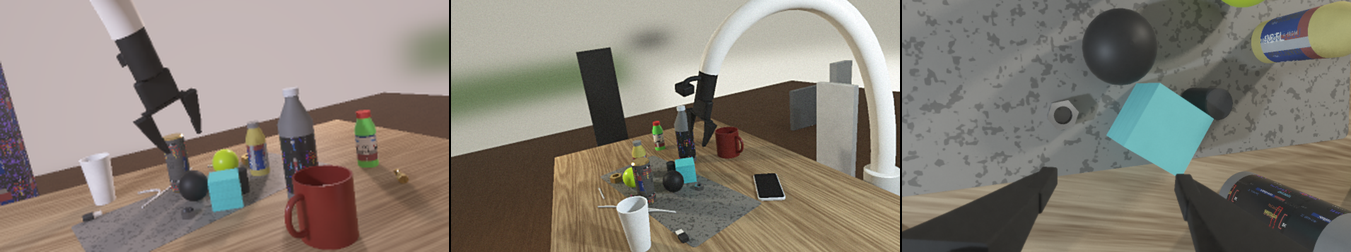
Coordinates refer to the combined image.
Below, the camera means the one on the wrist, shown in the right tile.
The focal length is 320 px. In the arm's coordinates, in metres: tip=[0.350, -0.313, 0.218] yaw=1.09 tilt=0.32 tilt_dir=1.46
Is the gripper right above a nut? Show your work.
Nut: pixel (1069, 121)
Spot straight below the gripper: (1075, 135)
Gap right in the image ≈ -0.008 m
Gap up in the image ≈ 0.015 m
Image right, in the arm's axes = (cos(yaw), sin(yaw)) = (cos(1.09), sin(1.09)) = (0.462, 0.887)
Image up, in the arm's axes = (-sin(yaw), cos(yaw)) = (-0.887, 0.462)
Move = gap right × image right + gap up × image up = -0.008 × (0.462, 0.887) + 0.015 × (-0.887, 0.462) = (-0.017, 0.000) m
Target = tip + move = (0.350, -0.313) + (-0.017, 0.000) = (0.333, -0.313) m
Length of the move = √((-0.017)² + 0.000²) = 0.017 m
Lined up (within 0.02 m)? 0.017 < 0.02, so yes
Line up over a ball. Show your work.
Ball: pixel (1120, 47)
Spot straight below the gripper: (1075, 135)
Gap right in the image ≈ 0.022 m
Gap up in the image ≈ 0.080 m
Image right, in the arm's axes = (cos(yaw), sin(yaw)) = (cos(1.09), sin(1.09)) = (0.462, 0.887)
Image up, in the arm's axes = (-sin(yaw), cos(yaw)) = (-0.887, 0.462)
Move = gap right × image right + gap up × image up = 0.022 × (0.462, 0.887) + 0.080 × (-0.887, 0.462) = (-0.061, 0.056) m
Target = tip + move = (0.350, -0.313) + (-0.061, 0.056) = (0.289, -0.257) m
Length of the move = √((-0.061)² + 0.056²) = 0.083 m
Lined up before moving (within 0.02 m)? 0.083 ≥ 0.02, so no
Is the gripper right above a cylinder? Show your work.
Cylinder: pixel (1210, 101)
Spot straight below the gripper: (1075, 135)
Gap right in the image ≈ 0.115 m
Gap up in the image ≈ 0.041 m
Image right, in the arm's axes = (cos(yaw), sin(yaw)) = (cos(1.09), sin(1.09)) = (0.462, 0.887)
Image up, in the arm's axes = (-sin(yaw), cos(yaw)) = (-0.887, 0.462)
Move = gap right × image right + gap up × image up = 0.115 × (0.462, 0.887) + 0.041 × (-0.887, 0.462) = (0.017, 0.121) m
Target = tip + move = (0.350, -0.313) + (0.017, 0.121) = (0.367, -0.192) m
Length of the move = √(0.017² + 0.121²) = 0.122 m
Lined up (within 0.02 m)? 0.122 ≥ 0.02, so no
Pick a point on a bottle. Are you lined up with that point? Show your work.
Bottle: pixel (1329, 232)
Spot straight below the gripper: (1075, 135)
Gap right in the image ≈ 0.175 m
Gap up in the image ≈ -0.052 m
Image right, in the arm's axes = (cos(yaw), sin(yaw)) = (cos(1.09), sin(1.09)) = (0.462, 0.887)
Image up, in the arm's axes = (-sin(yaw), cos(yaw)) = (-0.887, 0.462)
Move = gap right × image right + gap up × image up = 0.175 × (0.462, 0.887) + (-0.052) × (-0.887, 0.462) = (0.127, 0.131) m
Target = tip + move = (0.350, -0.313) + (0.127, 0.131) = (0.477, -0.182) m
Length of the move = √(0.127² + 0.131²) = 0.182 m
Lined up (within 0.02 m)? 0.182 ≥ 0.02, so no
